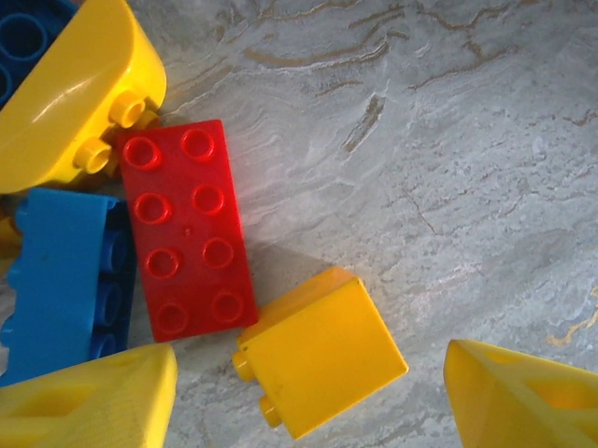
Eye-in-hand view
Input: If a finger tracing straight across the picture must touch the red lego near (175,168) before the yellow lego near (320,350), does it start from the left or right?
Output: left
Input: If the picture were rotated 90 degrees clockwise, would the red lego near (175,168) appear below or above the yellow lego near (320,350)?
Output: above
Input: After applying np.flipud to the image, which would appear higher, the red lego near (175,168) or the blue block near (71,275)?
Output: the blue block
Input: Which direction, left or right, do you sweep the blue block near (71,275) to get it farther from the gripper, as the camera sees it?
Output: left
